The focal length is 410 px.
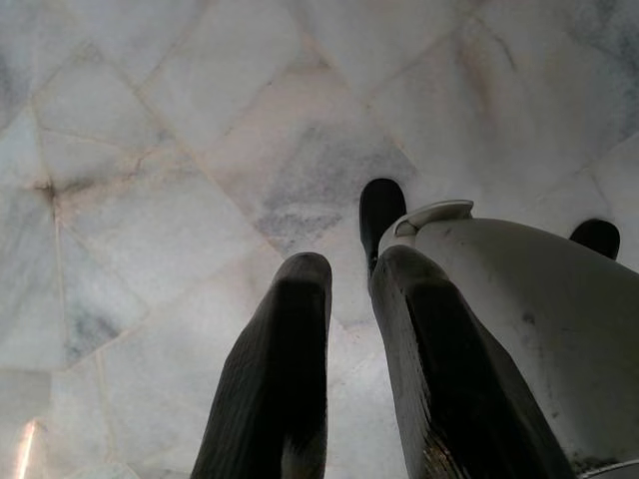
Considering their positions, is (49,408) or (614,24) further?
(49,408)

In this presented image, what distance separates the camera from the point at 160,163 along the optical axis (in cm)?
65.0

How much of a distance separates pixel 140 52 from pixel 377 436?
2.392 feet

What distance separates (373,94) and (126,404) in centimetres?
67.4

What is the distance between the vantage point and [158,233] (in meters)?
0.666

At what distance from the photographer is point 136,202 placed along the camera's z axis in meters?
0.662

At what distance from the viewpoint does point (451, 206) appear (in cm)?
35.4

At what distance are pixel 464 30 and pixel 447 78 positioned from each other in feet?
0.237

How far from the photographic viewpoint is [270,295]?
7.8 centimetres

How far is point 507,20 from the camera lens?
589 mm

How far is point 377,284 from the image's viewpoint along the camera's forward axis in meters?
0.096

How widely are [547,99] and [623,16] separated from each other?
0.150m

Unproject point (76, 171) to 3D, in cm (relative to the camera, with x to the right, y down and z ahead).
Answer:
(-40.8, -11.1, 66.5)

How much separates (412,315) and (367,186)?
1.867 ft

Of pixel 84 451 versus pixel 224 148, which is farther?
pixel 84 451

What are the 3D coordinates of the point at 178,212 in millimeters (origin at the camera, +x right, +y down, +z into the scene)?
(-236, -43, 658)

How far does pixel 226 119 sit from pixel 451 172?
1.175 ft

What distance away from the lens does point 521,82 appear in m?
0.596

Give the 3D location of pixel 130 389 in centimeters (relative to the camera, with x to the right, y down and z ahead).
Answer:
(-33.9, 26.7, 70.8)

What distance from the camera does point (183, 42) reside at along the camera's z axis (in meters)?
0.624
